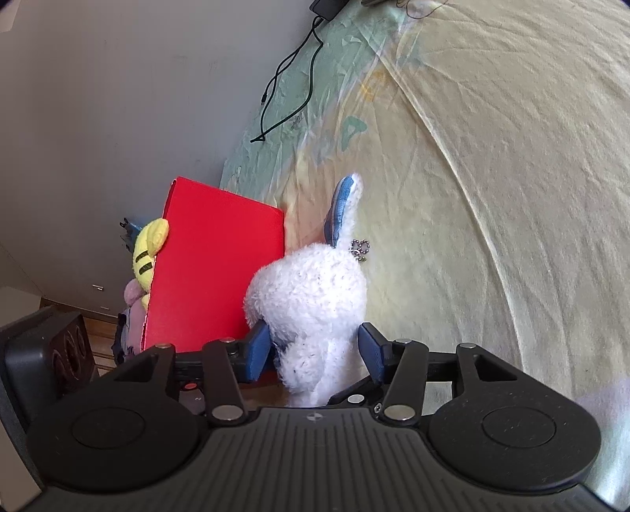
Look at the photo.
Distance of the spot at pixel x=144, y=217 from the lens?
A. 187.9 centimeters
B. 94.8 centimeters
B. 94.8 centimeters
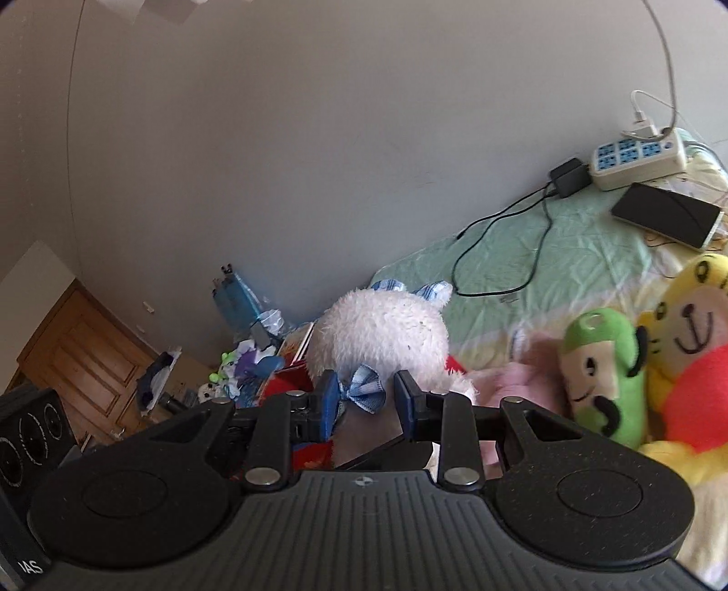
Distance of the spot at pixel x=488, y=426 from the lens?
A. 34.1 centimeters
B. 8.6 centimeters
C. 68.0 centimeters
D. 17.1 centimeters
B. 8.6 centimeters
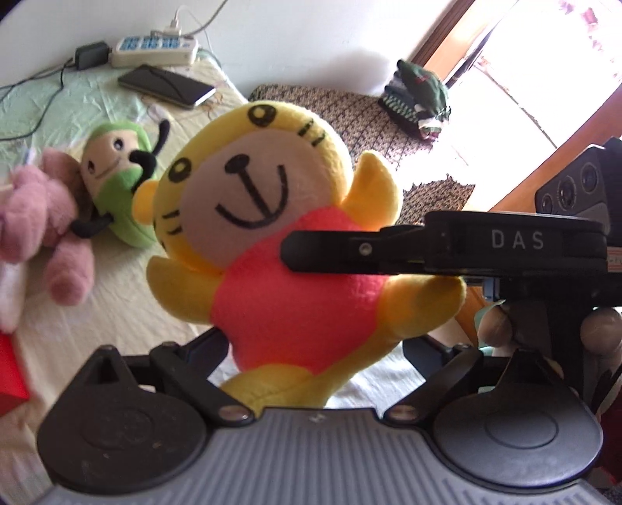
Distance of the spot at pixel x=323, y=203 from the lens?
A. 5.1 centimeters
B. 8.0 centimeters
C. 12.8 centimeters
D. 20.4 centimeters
C. 12.8 centimeters
